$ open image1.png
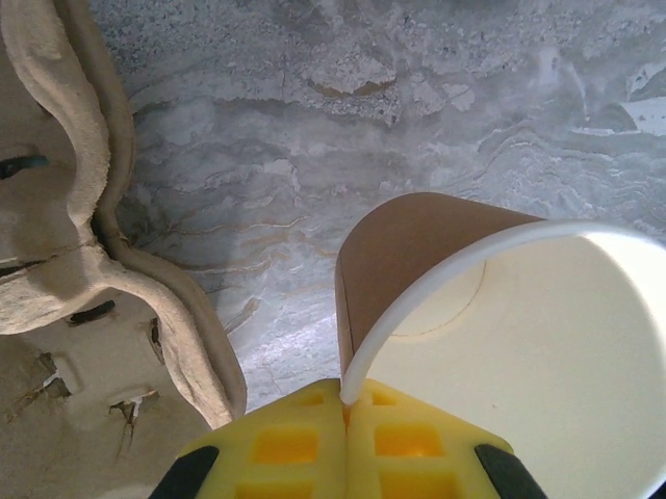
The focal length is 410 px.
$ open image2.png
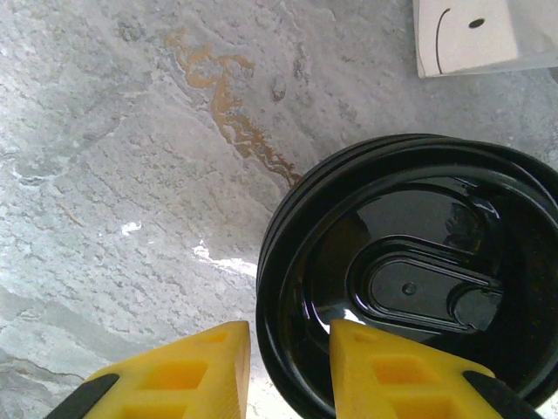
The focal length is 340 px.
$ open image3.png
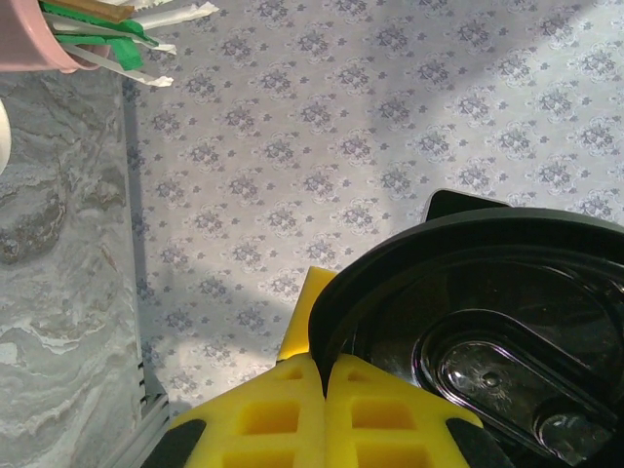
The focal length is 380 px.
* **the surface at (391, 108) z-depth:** 24.9 in
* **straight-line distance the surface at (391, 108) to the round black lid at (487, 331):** 23.4 in
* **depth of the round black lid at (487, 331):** 3.6 in
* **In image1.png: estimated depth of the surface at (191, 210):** 7.2 in
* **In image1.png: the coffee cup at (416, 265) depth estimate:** 3.1 in
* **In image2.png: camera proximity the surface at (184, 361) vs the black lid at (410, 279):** The surface at (184, 361)
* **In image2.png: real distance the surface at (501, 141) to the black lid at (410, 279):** 2.4 in
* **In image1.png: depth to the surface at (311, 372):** 8.5 in
